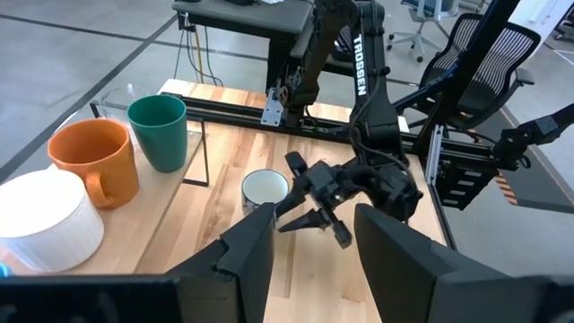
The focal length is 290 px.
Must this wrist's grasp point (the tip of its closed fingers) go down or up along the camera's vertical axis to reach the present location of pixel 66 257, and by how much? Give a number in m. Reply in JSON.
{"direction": "down", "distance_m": 0.082}

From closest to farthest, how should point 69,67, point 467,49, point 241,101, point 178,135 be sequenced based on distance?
point 178,135 < point 467,49 < point 241,101 < point 69,67

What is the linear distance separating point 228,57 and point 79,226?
8.415 feet

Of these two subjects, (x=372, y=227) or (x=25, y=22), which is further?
(x=25, y=22)

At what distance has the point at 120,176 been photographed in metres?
0.37

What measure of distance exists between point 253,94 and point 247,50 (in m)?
2.09

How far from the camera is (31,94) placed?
2.05m

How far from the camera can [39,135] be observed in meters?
1.79

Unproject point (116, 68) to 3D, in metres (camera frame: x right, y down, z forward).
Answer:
(-1.462, -0.808, 2.429)

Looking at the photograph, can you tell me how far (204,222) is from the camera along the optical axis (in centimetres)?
57.2

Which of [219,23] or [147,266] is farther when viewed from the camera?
[219,23]

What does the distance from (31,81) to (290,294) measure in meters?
2.69

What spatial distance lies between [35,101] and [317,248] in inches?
94.37

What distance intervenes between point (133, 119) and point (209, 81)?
203.3 centimetres

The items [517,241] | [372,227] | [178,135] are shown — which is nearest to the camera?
[372,227]

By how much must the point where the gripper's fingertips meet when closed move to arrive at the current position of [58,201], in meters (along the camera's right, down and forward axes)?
(-0.246, 0.019, 0.185)

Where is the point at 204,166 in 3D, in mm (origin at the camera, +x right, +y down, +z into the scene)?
(-197, 5, 679)

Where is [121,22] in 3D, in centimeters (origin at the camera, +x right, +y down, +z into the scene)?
(-178.2, -150.2, 305.1)

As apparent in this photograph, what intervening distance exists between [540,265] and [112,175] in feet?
6.85

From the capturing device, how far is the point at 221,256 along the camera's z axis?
0.214 ft

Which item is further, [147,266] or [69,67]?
[69,67]

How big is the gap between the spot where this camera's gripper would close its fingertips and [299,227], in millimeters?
391

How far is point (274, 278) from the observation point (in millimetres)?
513

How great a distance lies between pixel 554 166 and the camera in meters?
2.27

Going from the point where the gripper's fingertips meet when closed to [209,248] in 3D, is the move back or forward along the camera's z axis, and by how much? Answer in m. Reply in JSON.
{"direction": "back", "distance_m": 0.040}

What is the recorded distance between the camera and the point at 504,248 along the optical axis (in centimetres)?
163.1

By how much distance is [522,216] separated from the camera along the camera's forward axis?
1.83m
